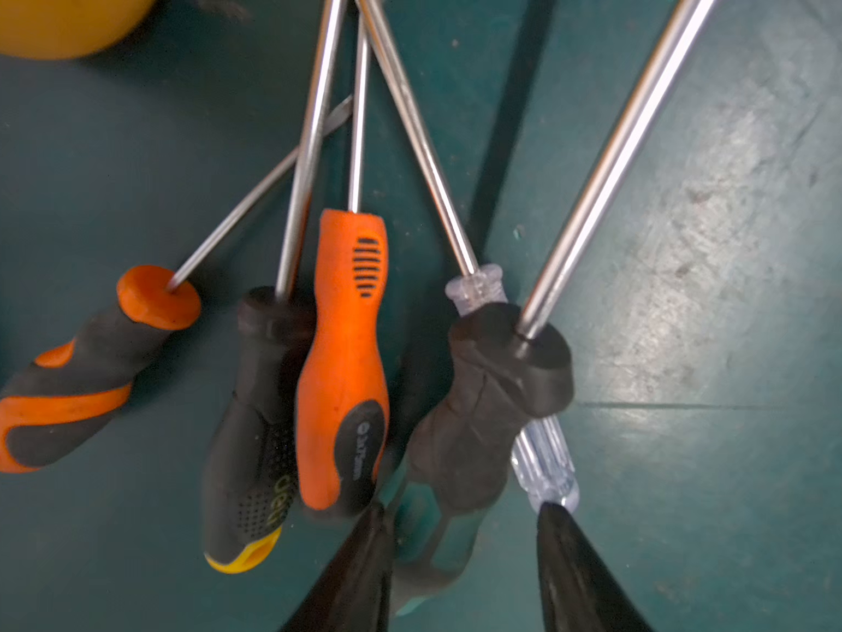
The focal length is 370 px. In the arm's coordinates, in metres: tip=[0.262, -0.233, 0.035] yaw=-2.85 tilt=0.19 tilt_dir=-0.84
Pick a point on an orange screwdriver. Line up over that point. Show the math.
Orange screwdriver: pixel (340, 397)
Where the gripper would land: (470, 528)
Gap right in the image ≈ -0.034 m
Gap up in the image ≈ 0.031 m
Image right, in the arm's axes = (cos(yaw), sin(yaw)) = (cos(-2.85), sin(-2.85)) = (-0.958, -0.287)
Image up, in the arm's axes = (-sin(yaw), cos(yaw)) = (0.287, -0.958)
Move = gap right * image right + gap up * image up = -0.034 * (-0.958, -0.287) + 0.031 * (0.287, -0.958) = (0.041, -0.020) m
Goal = tip + move = (0.262, -0.233) + (0.041, -0.020) = (0.303, -0.253) m
Length of the move = sqrt(0.041^2 + (-0.020)^2) = 0.046 m
Already lined up (within 0.02 m)? 0.046 >= 0.02, so no
